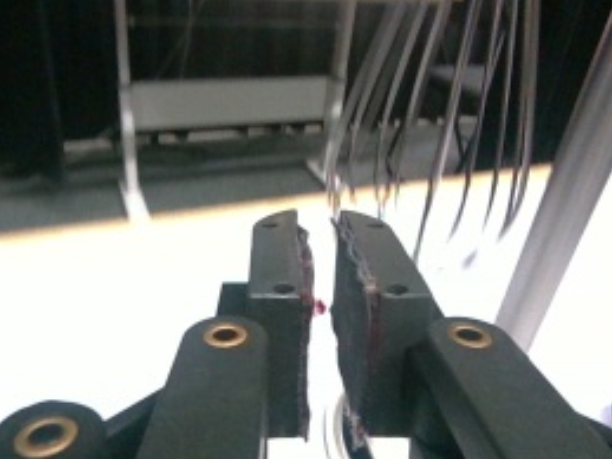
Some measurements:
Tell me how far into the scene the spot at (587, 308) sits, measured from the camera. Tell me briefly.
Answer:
1.3 ft from the camera.
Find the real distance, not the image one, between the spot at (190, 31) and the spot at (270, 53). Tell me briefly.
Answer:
Just about 1.0 ft.
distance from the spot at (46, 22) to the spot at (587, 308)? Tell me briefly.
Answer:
Estimated: 4.8 ft.
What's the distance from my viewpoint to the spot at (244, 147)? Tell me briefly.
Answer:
7.3 ft or so.
